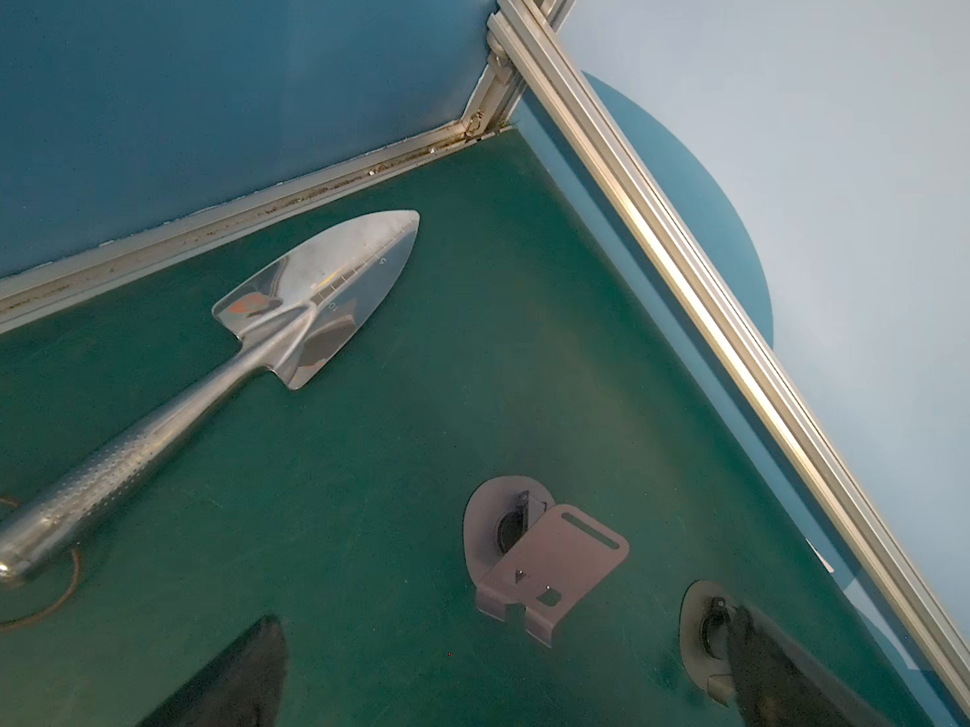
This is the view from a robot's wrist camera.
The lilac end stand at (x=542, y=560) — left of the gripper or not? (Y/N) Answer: N.
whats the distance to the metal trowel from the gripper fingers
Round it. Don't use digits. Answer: Twenty-three centimetres.
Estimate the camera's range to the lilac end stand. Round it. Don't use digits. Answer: Twenty-six centimetres.
